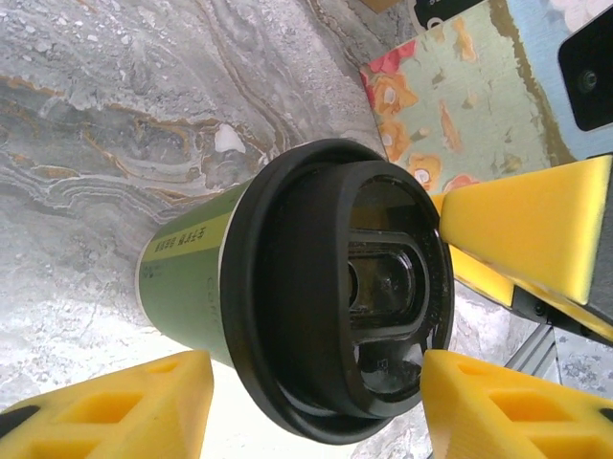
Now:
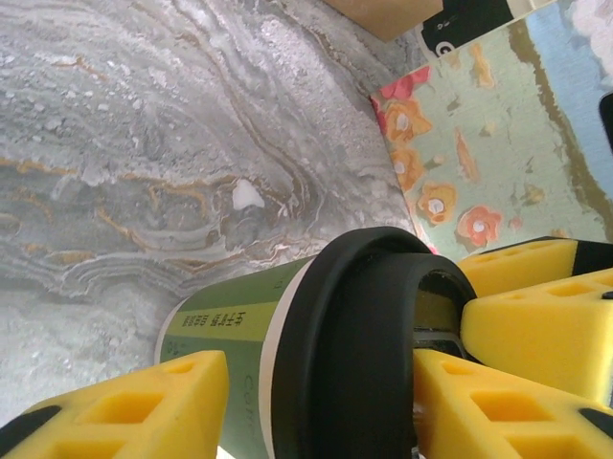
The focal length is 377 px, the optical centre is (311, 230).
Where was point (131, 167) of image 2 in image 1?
[117, 98]
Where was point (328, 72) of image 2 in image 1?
[316, 34]
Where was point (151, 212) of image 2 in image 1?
[135, 142]
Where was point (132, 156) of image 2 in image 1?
[119, 87]
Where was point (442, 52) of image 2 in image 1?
[432, 27]
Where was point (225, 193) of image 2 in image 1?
[208, 135]
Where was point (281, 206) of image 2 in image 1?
[262, 154]
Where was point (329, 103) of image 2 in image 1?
[316, 65]
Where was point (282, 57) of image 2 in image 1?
[271, 14]
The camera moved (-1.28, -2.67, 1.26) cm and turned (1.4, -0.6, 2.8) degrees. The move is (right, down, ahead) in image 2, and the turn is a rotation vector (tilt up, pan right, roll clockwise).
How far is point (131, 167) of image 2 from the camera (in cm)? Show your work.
In image 1: (117, 98)
Lens distortion: small
Without the rotation = (117, 98) rotated by (-1.4, 0.6, -2.8) degrees = (118, 118)
Shift in y = 118 − 167 = -49 px
Pixels from centre = 118 − 230 = -112 px
Depth = (focal length × move down − pixels from centre × move ahead) / shift = (377 × (-2.67) − (-112) × 1.26) / (-49) = (-1006.59 − (-141.12)) / (-49) = -865.47 / (-49) = 17.7 cm
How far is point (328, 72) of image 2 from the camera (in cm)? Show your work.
In image 1: (316, 34)
Lens distortion: small
Without the rotation = (316, 34) rotated by (-1.4, 0.6, -2.8) degrees = (311, 45)
Shift in y = 45 − 72 = -27 px
Pixels from centre = 45 − 230 = -185 px
Depth = (focal length × move down − pixels from centre × move ahead) / shift = (377 × (-2.67) − (-185) × 1.26) / (-27) = (-1006.59 − (-233.1)) / (-27) = -773.49 / (-27) = 28.6 cm
